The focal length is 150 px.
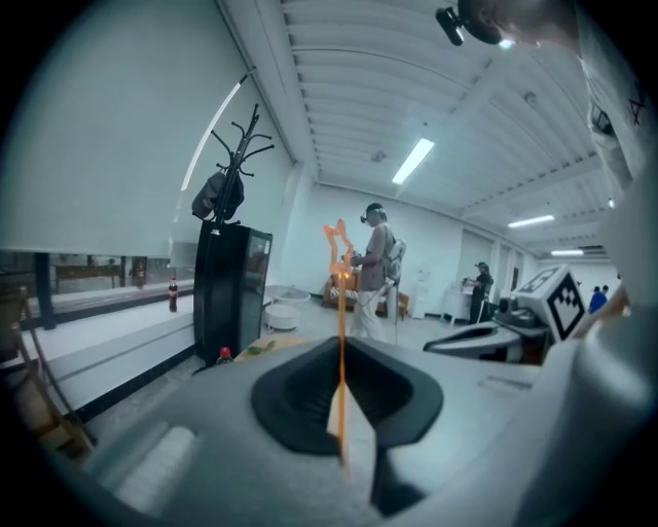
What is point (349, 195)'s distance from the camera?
11.298 feet

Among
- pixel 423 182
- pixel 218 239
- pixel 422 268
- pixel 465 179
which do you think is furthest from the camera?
pixel 422 268

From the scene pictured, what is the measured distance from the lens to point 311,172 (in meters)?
2.95

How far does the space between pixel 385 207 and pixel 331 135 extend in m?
1.98

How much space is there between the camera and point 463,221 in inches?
134.45

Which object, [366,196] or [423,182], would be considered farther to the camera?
[366,196]

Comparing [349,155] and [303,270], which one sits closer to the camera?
[349,155]

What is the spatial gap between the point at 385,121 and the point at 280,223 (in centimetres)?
218.5

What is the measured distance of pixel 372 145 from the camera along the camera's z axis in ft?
6.93

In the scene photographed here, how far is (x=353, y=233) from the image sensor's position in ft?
11.27

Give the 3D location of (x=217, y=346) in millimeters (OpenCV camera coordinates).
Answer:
(-788, 577, 813)

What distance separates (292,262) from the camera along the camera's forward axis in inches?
121.90

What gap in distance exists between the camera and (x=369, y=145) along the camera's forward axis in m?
2.13

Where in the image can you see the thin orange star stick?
[341,308]

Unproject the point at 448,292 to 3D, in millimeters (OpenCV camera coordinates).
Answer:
(2847, 810, 3326)

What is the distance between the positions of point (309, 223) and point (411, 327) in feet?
9.92

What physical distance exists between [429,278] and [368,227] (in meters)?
1.90

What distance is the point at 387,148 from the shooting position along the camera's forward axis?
2.11m
